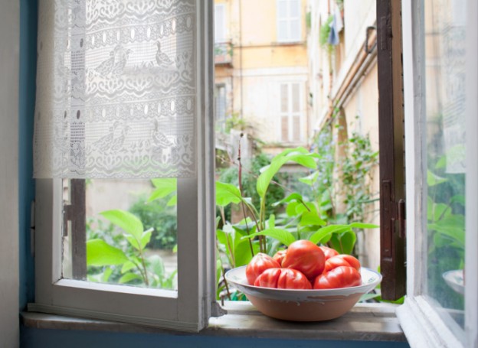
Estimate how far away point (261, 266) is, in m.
0.92
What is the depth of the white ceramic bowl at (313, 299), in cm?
83.5
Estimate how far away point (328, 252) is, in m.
1.01
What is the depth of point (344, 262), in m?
0.93
